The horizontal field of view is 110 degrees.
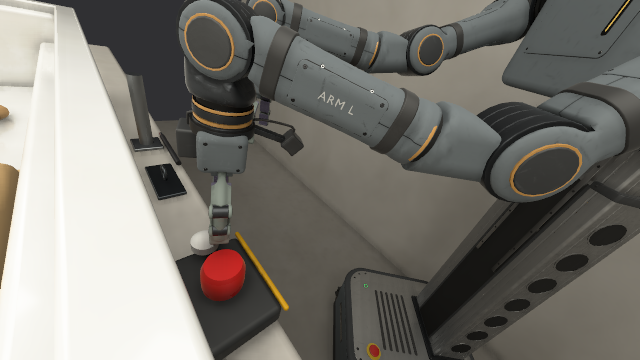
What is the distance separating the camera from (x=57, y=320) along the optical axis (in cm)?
8.1

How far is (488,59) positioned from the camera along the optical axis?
2.821 ft

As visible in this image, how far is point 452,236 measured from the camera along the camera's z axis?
1.097 m

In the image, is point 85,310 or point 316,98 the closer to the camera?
point 85,310

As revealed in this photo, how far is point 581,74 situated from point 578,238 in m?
0.327

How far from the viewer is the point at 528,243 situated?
0.534 m

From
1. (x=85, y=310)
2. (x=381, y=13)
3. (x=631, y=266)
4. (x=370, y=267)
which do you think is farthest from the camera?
(x=370, y=267)

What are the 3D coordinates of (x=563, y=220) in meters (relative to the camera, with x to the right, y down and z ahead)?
(0.512, 0.085, 0.477)

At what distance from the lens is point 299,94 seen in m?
0.213

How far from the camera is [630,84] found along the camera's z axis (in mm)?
198

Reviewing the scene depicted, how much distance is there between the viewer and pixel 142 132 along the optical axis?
541 mm

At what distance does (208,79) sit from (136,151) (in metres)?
0.466

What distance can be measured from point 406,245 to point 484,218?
0.670 metres

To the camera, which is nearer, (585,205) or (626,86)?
(626,86)

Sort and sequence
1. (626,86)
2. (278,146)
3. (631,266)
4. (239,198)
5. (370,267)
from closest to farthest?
(626,86), (631,266), (370,267), (239,198), (278,146)

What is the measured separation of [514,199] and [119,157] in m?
0.356

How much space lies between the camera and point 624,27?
0.965ft

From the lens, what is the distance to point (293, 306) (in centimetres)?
104.1

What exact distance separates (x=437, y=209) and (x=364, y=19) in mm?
1050

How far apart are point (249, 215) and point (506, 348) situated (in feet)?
4.802

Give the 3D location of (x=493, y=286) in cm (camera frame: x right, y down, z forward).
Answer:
(45.9, 28.2, 60.0)

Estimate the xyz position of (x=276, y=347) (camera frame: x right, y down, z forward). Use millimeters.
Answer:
(-54, 208, 282)

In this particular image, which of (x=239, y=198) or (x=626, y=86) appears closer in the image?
(x=626, y=86)
